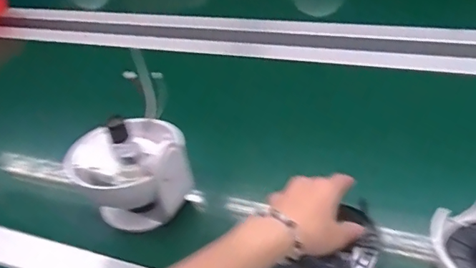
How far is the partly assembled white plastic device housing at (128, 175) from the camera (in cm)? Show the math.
Edge pixels: (65, 173), (192, 173)
Real size ≈ 13.8 cm
Size in the image = 192 − 65 = 127 px
Focal length ≈ 490 px
Distance from the camera = focal length × real size / size in the image = 490 × 13.8 / 127 = 53.2 cm
